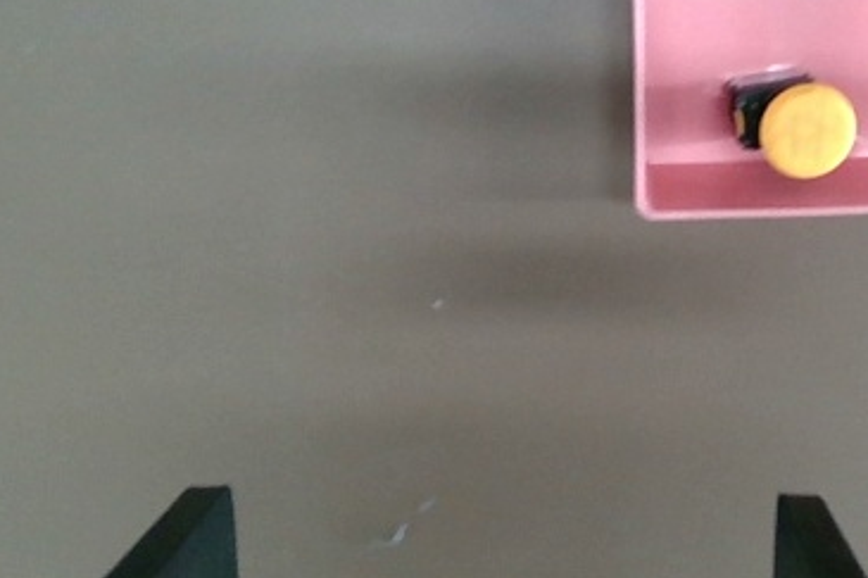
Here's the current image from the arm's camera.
### In the frame, are the gripper jaws left or right of the yellow button?
left

### Would the fingertips undershoot the yellow button if the gripper advanced 10 cm?
yep

